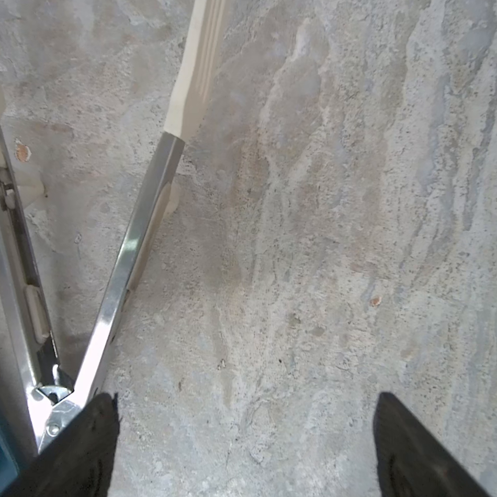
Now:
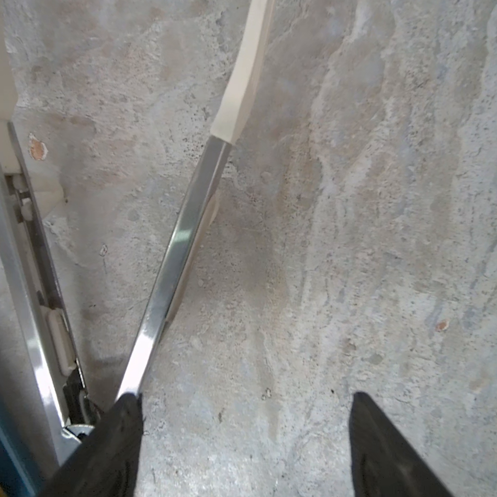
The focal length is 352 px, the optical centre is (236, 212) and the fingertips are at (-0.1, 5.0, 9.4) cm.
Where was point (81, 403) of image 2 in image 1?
[53, 368]
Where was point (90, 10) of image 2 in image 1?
[71, 36]
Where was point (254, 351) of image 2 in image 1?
[210, 326]
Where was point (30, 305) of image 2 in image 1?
[10, 282]
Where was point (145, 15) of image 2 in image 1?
[118, 40]
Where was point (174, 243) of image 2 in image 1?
[132, 225]
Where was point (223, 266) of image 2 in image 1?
[183, 251]
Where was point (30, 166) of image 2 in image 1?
[15, 164]
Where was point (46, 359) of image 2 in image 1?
[23, 329]
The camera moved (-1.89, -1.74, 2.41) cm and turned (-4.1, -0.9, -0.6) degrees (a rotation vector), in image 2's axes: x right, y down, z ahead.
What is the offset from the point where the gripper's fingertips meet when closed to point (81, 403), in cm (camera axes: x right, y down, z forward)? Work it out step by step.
In image 1: (53, 368)
Lens distortion: small
Without the rotation = (53, 368) rotated by (4.1, 0.9, 0.6) degrees = (64, 336)
Disparity in y = 336 - 403 = -67 px
Pixels from centre = 336 - 212 = 124 px
Depth = (focal length * move down - pixels from centre * move ahead) / disparity = (352 * (-1.74) - 124 * 2.41) / (-67) = (-612.48 - 298.84) / (-67) = -911.32 / (-67) = 13.6 cm
Right of the camera ≈ -5.9 cm
Down from the camera ≈ 6.8 cm
From the fingertips = (right, down, depth) - fingertips = (-5.9, 6.8, 13.6) - (-0.1, 5.0, 9.4) = (-5.8, 1.8, 4.2) cm
Between the fingers? no
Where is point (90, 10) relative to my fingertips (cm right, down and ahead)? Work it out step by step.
In image 1: (71, 36)
Lens distortion: small
Without the rotation = (71, 36) rotated by (4.1, 0.9, 0.6) degrees = (73, 3)
Disparity in x = 73 - 90 = -17 px
Pixels from centre = 73 - 236 = -163 px
Depth = (focal length * move right - pixels from centre * move ahead) / disparity = (352 * (-1.89) - (-163) * 2.41) / (-17) = (-665.28 - (-392.83)) / (-17) = -272.45 / (-17) = 16.0 cm
Right of the camera ≈ -6.6 cm
Down from the camera ≈ -8.6 cm
From the fingertips = (right, down, depth) - fingertips = (-6.6, -8.6, 16.0) - (-0.1, 5.0, 9.4) = (-6.5, -13.6, 6.6) cm
Between the fingers? no
